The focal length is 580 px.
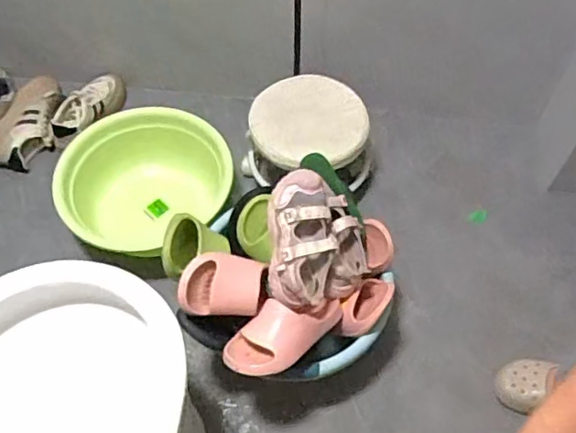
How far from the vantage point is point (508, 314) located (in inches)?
46.53

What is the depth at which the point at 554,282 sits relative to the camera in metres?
1.226

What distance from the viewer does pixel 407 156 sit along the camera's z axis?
138.7 cm

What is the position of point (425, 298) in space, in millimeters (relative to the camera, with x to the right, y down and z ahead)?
(291, 174, 1207)

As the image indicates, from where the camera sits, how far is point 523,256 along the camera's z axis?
1271mm

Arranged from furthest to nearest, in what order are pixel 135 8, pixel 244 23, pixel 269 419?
pixel 244 23
pixel 135 8
pixel 269 419

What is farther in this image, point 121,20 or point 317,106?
point 121,20

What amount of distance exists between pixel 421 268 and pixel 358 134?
0.326m

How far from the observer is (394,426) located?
3.451 ft

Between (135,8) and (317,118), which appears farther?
(135,8)

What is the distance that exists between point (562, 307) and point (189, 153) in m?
0.879

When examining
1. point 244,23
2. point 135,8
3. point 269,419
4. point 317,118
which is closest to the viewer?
point 269,419

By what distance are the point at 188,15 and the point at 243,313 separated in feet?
2.707

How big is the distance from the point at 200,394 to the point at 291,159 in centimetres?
49.8

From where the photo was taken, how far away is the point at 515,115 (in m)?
1.371

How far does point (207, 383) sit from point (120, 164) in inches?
20.55

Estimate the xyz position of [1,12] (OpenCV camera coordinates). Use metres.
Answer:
(-0.690, -0.489, 1.431)

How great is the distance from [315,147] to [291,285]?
36.6 cm

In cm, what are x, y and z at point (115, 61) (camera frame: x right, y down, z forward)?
(-43.9, -39.3, 150.7)

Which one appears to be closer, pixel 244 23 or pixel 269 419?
pixel 269 419

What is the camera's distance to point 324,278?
0.940m

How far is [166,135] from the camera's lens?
132.0cm

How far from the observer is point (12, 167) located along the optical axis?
4.596 ft
